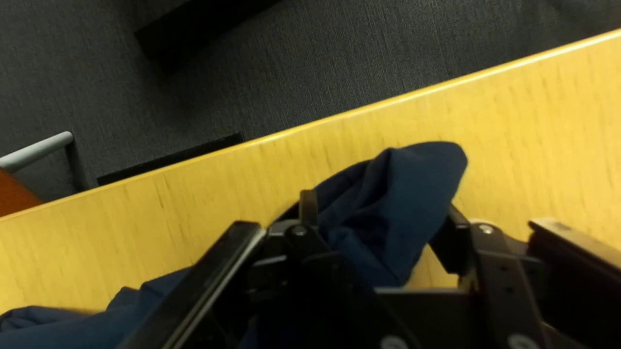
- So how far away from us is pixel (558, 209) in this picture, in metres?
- 0.180 m.
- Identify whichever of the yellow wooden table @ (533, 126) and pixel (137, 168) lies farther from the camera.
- Pixel (137, 168), by depth.
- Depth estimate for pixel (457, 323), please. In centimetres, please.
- Roughly 8.4 cm from the viewpoint.
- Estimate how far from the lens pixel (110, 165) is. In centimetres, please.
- I'd say 102.3 cm.
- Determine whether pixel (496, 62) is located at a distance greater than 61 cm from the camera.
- yes
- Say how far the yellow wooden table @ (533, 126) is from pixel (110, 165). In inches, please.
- They're about 42.9 in apart.
